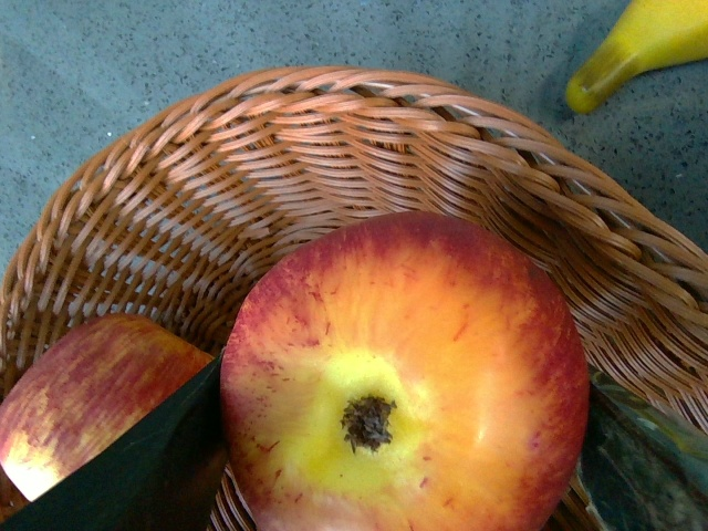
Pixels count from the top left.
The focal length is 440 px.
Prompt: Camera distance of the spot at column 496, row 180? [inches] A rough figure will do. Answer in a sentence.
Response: The z-distance from the camera to the spot at column 496, row 180 is 5 in.

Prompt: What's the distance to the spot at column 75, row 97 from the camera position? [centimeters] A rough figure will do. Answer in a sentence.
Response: The estimated depth of the spot at column 75, row 97 from the camera is 27 cm.

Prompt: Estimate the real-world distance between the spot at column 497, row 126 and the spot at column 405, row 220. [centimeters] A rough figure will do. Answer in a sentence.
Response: The distance separating the spot at column 497, row 126 and the spot at column 405, row 220 is roughly 6 cm.

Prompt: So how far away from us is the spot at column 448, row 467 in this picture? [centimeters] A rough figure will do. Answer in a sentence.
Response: The camera is separated from the spot at column 448, row 467 by 7 cm.

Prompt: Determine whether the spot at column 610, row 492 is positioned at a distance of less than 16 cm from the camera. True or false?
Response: true

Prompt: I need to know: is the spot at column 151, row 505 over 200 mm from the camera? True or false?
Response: false

